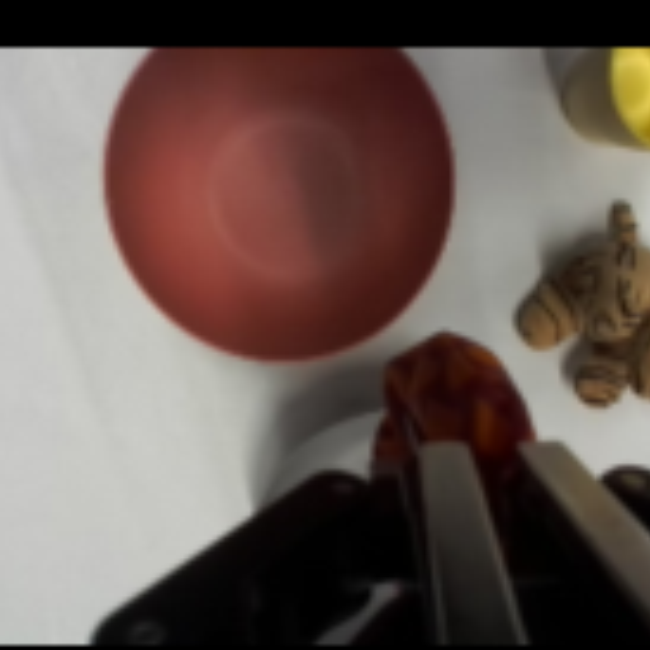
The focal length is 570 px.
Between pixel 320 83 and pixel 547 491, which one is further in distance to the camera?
pixel 320 83

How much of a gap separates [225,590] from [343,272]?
27.5 centimetres

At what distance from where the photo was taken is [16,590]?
40.2 centimetres

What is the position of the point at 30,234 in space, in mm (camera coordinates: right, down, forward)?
(-178, -54, 354)

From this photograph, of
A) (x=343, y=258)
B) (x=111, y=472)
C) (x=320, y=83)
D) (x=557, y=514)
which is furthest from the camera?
(x=111, y=472)

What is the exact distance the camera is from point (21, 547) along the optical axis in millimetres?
395

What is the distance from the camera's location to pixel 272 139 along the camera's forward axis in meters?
0.34

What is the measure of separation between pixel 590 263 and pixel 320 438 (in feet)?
0.60

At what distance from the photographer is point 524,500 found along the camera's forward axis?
0.359ft

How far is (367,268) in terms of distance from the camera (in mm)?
339

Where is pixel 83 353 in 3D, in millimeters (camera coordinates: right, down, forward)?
(-154, 18, 368)

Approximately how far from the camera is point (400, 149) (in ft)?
1.05

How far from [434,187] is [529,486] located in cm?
22.1

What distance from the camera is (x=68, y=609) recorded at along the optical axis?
0.41 m

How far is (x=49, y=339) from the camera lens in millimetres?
366

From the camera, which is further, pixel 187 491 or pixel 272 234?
pixel 187 491

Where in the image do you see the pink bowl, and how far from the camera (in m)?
[277,196], 0.346 m

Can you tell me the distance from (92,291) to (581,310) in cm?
29.8

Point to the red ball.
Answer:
(448,396)
